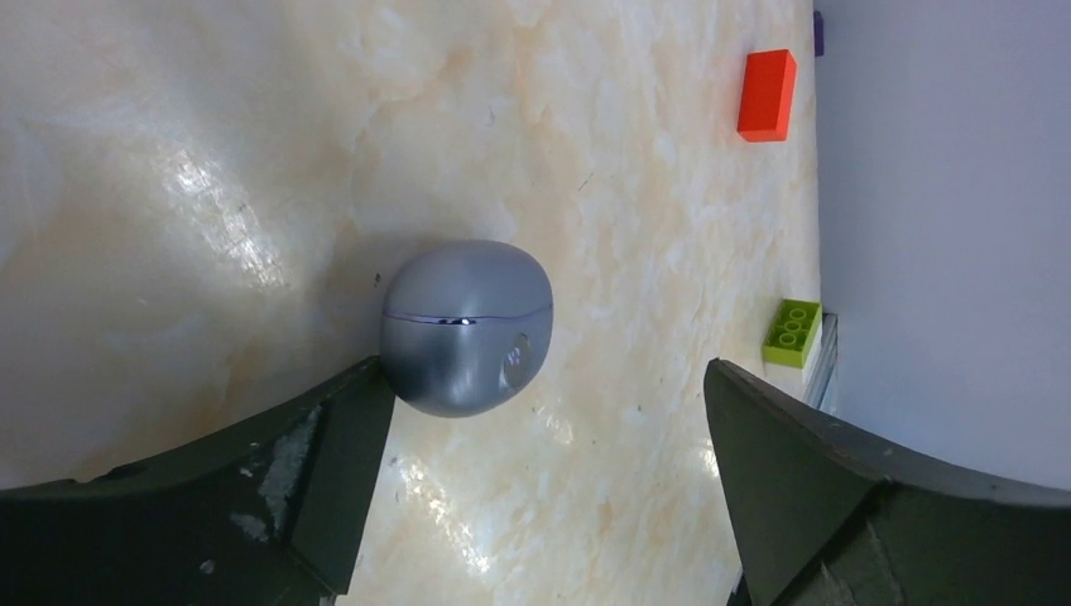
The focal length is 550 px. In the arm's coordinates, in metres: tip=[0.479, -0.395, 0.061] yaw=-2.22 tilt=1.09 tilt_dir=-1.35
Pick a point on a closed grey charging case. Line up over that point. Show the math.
Closed grey charging case: at (466, 326)
Spot straight below the gripper: (530, 370)
Gap right in the picture ≈ -0.024 m
Gap up in the picture ≈ 0.015 m
Picture right, in the arm's axes = (cos(yaw), sin(yaw)) = (cos(-2.22), sin(-2.22)) = (-0.605, -0.797)
Picture up, in the arm's axes = (-sin(yaw), cos(yaw)) = (0.797, -0.605)
Move = gap right · picture right + gap up · picture up = -0.024 · (-0.605, -0.797) + 0.015 · (0.797, -0.605) = (0.026, 0.010) m
Target = tip + move = (0.479, -0.395) + (0.026, 0.010) = (0.505, -0.385) m
Distance to move = √(0.026² + 0.010²) = 0.028 m
Lined up before moving (within 0.02 m)? 0.028 ≥ 0.02, so no
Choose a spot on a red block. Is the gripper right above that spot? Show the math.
Red block: at (767, 95)
Spot straight below the gripper: (530, 370)
Gap right in the picture ≈ 0.250 m
Gap up in the picture ≈ 0.124 m
Picture right, in the arm's axes = (cos(yaw), sin(yaw)) = (cos(-2.22), sin(-2.22)) = (-0.605, -0.797)
Picture up, in the arm's axes = (-sin(yaw), cos(yaw)) = (0.797, -0.605)
Move = gap right · picture right + gap up · picture up = 0.250 · (-0.605, -0.797) + 0.124 · (0.797, -0.605) = (-0.052, -0.274) m
Target = tip + move = (0.479, -0.395) + (-0.052, -0.274) = (0.427, -0.669) m
Distance to move = √((-0.052)² + (-0.274)²) = 0.279 m
Lined up (within 0.02 m)? 0.279 ≥ 0.02, so no
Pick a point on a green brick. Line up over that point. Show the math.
Green brick: at (797, 333)
Spot straight below the gripper: (530, 370)
Gap right in the picture ≈ 0.377 m
Gap up in the picture ≈ -0.047 m (measured parallel to the ground, though from here the point appears above the landing spot)
Picture right, in the arm's axes = (cos(yaw), sin(yaw)) = (cos(-2.22), sin(-2.22)) = (-0.605, -0.797)
Picture up, in the arm's axes = (-sin(yaw), cos(yaw)) = (0.797, -0.605)
Move = gap right · picture right + gap up · picture up = 0.377 · (-0.605, -0.797) + (-0.047) · (0.797, -0.605) = (-0.266, -0.272) m
Target = tip + move = (0.479, -0.395) + (-0.266, -0.272) = (0.213, -0.667) m
Distance to move = √((-0.266)² + (-0.272)²) = 0.380 m
Lined up before moving (within 0.02 m)? 0.380 ≥ 0.02, so no
